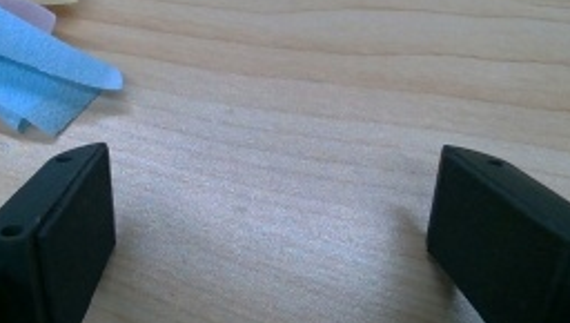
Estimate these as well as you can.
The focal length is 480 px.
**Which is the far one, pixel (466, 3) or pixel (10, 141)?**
Pixel (466, 3).

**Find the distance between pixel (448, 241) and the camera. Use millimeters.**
89 mm.

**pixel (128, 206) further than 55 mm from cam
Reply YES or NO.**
YES.

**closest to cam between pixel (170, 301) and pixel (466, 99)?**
Pixel (170, 301).

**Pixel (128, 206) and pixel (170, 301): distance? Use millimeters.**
24 mm.

